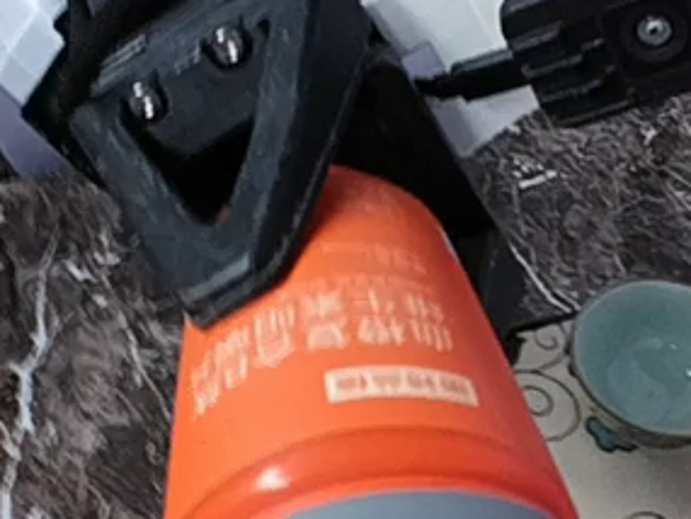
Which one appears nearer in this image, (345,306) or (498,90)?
(345,306)

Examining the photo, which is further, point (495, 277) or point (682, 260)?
point (682, 260)

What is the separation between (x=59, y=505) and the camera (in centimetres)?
47.6

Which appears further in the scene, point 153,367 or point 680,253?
point 680,253

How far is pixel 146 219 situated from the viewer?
0.142 m

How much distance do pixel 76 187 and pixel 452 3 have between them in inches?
21.64

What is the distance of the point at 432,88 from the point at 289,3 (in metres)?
0.060

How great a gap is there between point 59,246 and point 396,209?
542mm

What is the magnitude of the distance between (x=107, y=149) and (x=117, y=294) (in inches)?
17.87

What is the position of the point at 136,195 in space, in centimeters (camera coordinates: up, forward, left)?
(1.2, 14.9, 3.8)

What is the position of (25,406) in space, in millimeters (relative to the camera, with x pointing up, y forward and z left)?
(-99, 527, 216)

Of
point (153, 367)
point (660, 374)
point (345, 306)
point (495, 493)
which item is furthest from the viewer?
point (153, 367)

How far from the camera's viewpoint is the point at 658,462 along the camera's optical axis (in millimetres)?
480

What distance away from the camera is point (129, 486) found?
1.597 ft

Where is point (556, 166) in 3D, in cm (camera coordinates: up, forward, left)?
(8.0, 69.4, -18.1)

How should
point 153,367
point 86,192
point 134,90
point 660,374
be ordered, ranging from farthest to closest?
point 86,192
point 153,367
point 660,374
point 134,90

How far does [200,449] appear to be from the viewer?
97 mm

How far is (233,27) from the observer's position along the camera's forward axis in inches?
6.25

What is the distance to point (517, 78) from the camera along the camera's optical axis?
0.628 feet

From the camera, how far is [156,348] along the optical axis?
563 mm

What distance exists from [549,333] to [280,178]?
1.474 ft

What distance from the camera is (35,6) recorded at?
0.276m
